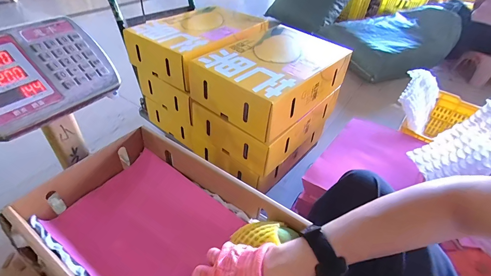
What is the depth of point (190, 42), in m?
0.856
